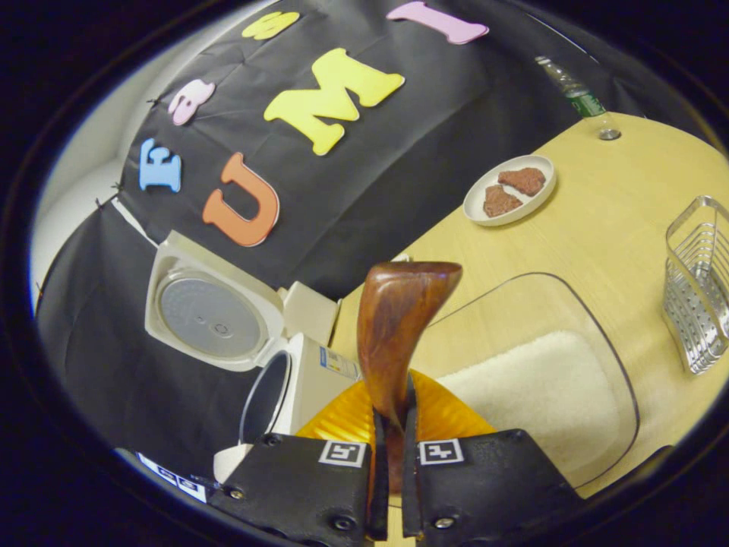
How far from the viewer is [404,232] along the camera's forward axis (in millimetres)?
681

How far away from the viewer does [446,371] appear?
0.281m

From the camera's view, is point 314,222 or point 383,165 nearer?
point 383,165

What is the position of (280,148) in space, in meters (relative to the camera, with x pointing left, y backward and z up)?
(0.258, -0.602, 0.415)

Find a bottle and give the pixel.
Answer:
(575,95)

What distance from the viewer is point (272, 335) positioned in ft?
1.093

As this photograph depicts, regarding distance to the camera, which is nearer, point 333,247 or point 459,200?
point 459,200

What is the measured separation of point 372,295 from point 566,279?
0.879ft

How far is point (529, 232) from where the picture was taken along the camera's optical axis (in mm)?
316

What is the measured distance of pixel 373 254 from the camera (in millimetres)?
732

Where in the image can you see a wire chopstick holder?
[708, 281]

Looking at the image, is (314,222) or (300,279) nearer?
(314,222)

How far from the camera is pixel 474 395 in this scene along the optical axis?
0.670 ft

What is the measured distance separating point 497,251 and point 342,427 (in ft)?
1.237

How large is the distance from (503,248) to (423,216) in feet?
1.076

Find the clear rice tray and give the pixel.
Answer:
[609,365]

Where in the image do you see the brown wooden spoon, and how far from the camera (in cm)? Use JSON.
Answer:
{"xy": [396, 326], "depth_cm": 7.6}

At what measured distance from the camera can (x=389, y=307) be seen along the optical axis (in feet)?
0.247

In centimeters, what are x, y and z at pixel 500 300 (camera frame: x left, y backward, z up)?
(-18.2, -29.1, -4.1)

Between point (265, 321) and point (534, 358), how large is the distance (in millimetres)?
333

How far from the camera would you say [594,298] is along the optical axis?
165mm
